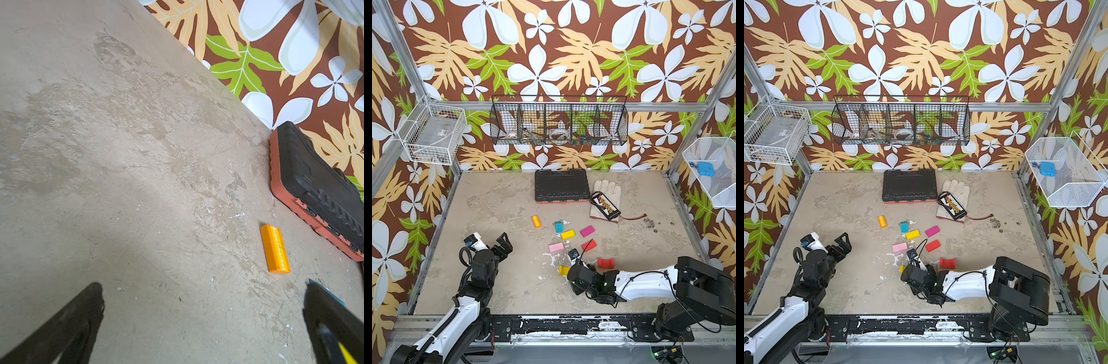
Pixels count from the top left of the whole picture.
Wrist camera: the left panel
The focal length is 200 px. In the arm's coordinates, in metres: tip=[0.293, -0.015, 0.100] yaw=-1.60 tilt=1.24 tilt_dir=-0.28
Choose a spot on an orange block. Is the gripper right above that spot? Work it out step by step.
Orange block: pixel (275, 249)
Going straight down, the gripper lands at: (130, 323)
Error right in the picture ≈ 0.170 m
Error up in the picture ≈ 0.084 m
Picture right, in the arm's axes = (cos(yaw), sin(yaw)) = (cos(-1.60), sin(-1.60)) = (-0.029, -1.000)
Picture up, in the arm's axes = (-sin(yaw), cos(yaw)) = (1.000, -0.029)
Move = error right * picture right + error up * picture up = 0.170 * (-0.029, -1.000) + 0.084 * (1.000, -0.029) = (0.079, -0.172) m
New position = tip + move = (0.293, -0.015) + (0.079, -0.172) = (0.372, -0.187) m
Distance to move = sqrt(0.079^2 + (-0.172)^2) = 0.189 m
Lined up (within 0.02 m)? 0.189 >= 0.02, so no
